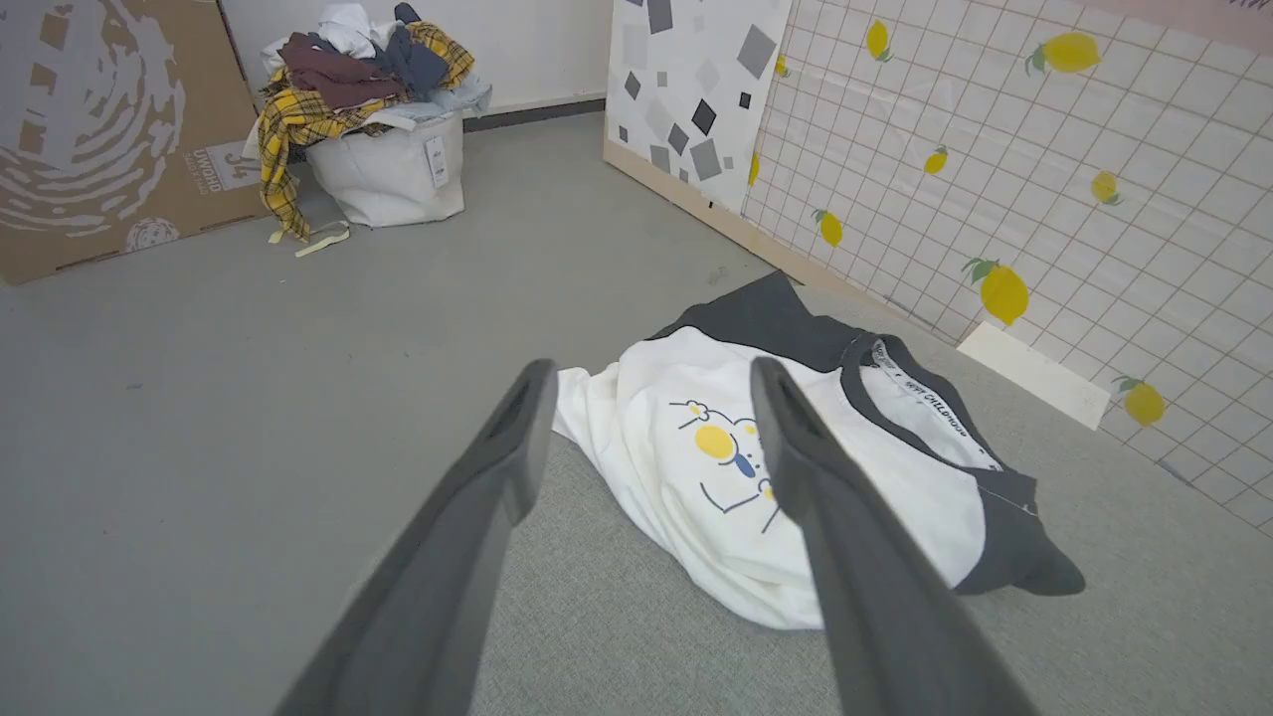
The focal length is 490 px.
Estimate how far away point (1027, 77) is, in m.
0.671
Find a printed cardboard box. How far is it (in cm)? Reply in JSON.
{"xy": [125, 105], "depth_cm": 85.5}
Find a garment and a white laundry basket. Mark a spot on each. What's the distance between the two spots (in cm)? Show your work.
Garment: at (351, 83), depth ~ 91.5 cm
White laundry basket: at (391, 172), depth ~ 104.4 cm
Offset in the image plane ~ 12.9 cm
Depth offset = 104.4 - 91.5 = 12.9 cm
Total distance = sqrt(offset in the image plane**2 + depth offset**2) = sqrt(12.9**2 + 12.9**2) = 18.2 cm
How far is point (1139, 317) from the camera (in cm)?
67.3
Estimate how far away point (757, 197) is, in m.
1.110
